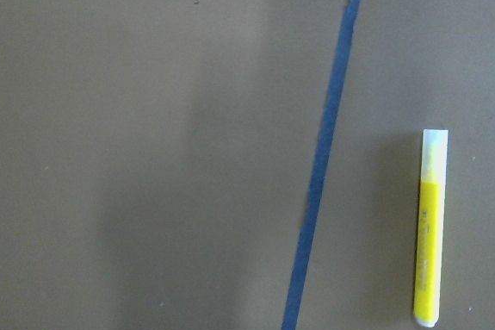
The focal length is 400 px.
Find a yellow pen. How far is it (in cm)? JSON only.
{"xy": [434, 140], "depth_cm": 27.1}
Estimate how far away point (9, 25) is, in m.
0.30
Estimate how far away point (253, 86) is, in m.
0.28
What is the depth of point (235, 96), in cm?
28.6
